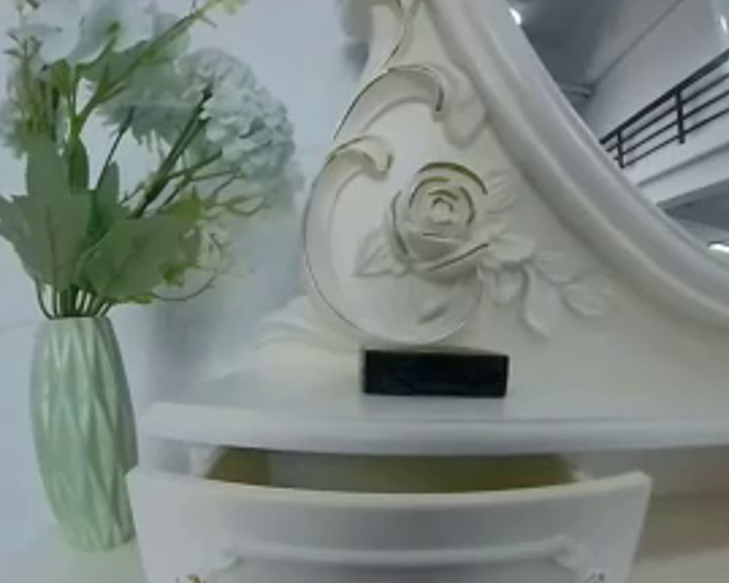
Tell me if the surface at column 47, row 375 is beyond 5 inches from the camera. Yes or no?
Yes.
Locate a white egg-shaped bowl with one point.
No white egg-shaped bowl in view, so I can't say.
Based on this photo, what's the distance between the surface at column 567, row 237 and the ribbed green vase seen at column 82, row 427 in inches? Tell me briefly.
Best guess: 12.1 inches.
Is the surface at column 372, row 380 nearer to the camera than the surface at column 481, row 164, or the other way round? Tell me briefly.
Should be the surface at column 372, row 380.
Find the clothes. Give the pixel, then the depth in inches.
No clothes in view, so I can't say.
